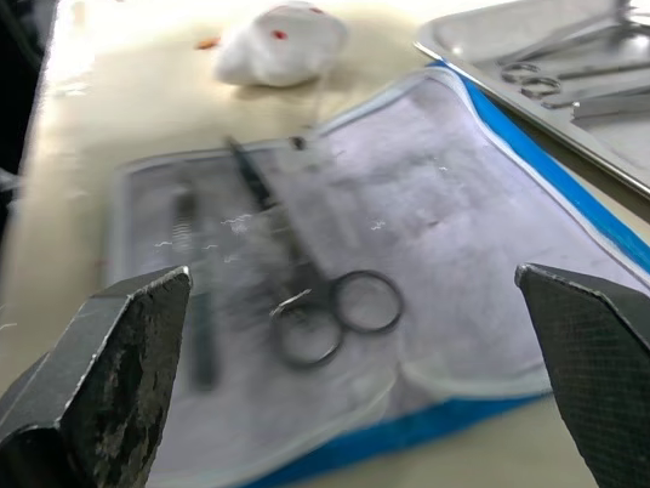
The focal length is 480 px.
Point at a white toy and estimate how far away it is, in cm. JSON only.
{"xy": [292, 43], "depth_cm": 27.8}
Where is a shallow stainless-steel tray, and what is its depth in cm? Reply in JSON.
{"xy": [645, 148], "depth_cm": 20.7}
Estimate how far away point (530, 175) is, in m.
0.181
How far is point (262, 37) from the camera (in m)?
0.278
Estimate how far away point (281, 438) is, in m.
0.121
